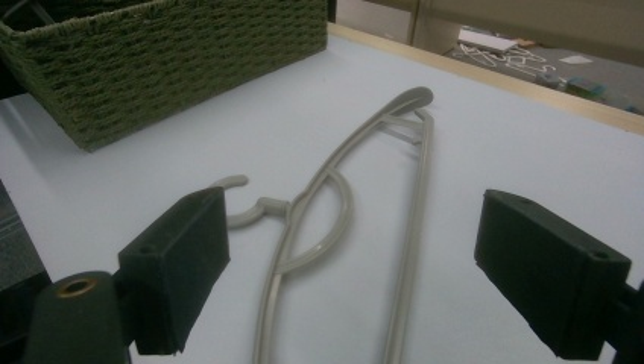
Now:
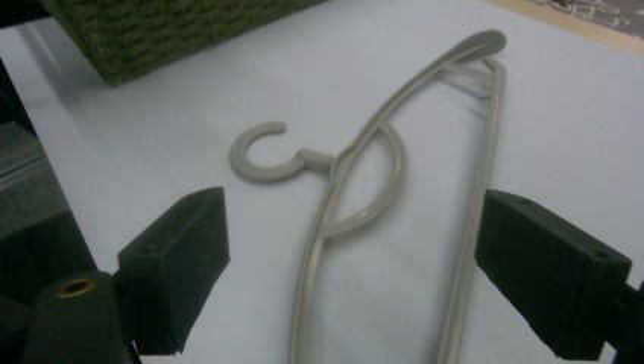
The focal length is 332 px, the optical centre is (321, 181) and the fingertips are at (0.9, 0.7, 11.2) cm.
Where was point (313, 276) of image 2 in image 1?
[273, 306]
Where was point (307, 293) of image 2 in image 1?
[268, 321]
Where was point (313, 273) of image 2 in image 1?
[273, 304]
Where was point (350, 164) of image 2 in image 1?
[304, 207]
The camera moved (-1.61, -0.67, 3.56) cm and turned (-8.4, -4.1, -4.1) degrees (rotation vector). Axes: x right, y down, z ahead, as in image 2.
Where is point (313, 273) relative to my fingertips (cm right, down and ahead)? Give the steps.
Same point in image 1: (273, 304)
Lens distortion: small
Without the rotation = (273, 304) rotated by (8.4, 4.1, 4.1) degrees = (292, 248)
Shift in y = 248 - 273 = -25 px
Pixels from centre = 248 - 181 = 67 px
Depth = (focal length * move down - pixels from centre * move ahead) / shift = (332 * (-0.67) - 67 * 3.56) / (-25) = (-222.44 - 238.52) / (-25) = -460.96 / (-25) = 18.4 cm
Right of the camera = (x - centre x) * depth / focal length = (313 - 321) * 18.4 / 332 = -0.4 cm
Down from the camera = (y - centre y) * depth / focal length = (273 - 181) * 18.4 / 332 = 5.1 cm
Offset = (right, down, depth) - fingertips = (-0.4, 5.1, 18.4) - (0.9, 0.7, 11.2) = (-1.3, 4.4, 7.2) cm
Between the fingers? no
